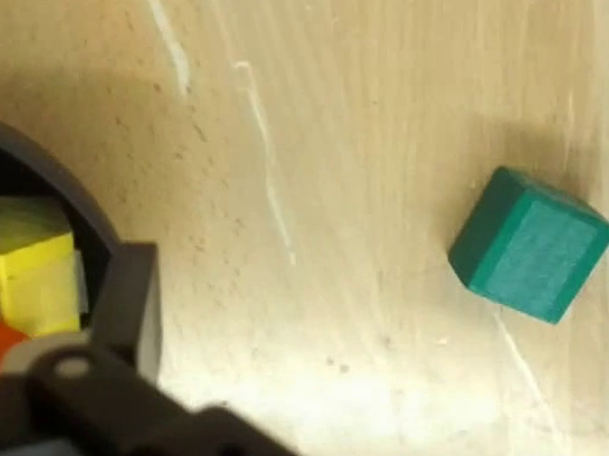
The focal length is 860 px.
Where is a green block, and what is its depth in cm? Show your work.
Position in the image: (533, 242)
Edge pixels: (470, 214), (584, 280)
Apparent size = √((584 - 470)² + (280 - 214)²) = 132 px
Actual size ≈ 4.5 cm
Distance from the camera = focal length × actual size / apparent size = 860 × 4.5 / 132 = 29.3 cm
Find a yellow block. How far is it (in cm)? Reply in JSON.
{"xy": [14, 257], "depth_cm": 26.6}
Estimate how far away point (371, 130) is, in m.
0.303
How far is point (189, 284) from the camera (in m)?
0.322
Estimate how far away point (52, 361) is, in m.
0.113
